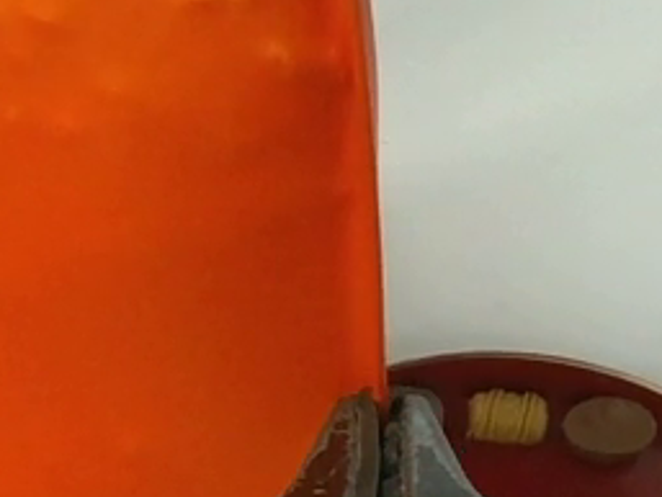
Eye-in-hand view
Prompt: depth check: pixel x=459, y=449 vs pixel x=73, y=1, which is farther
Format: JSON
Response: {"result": "pixel x=459, y=449"}

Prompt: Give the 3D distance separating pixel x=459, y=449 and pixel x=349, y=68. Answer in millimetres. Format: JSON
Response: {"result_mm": 338}

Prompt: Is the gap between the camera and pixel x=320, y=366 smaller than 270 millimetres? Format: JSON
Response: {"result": true}

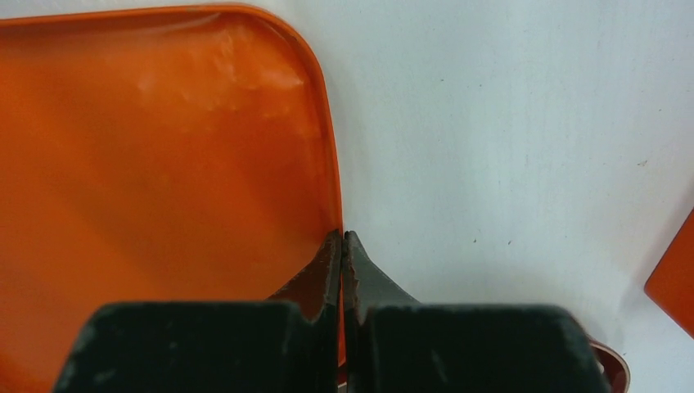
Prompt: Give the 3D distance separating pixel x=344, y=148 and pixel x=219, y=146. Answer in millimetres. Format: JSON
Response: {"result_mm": 46}

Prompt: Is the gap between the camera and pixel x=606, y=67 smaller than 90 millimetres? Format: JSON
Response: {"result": false}

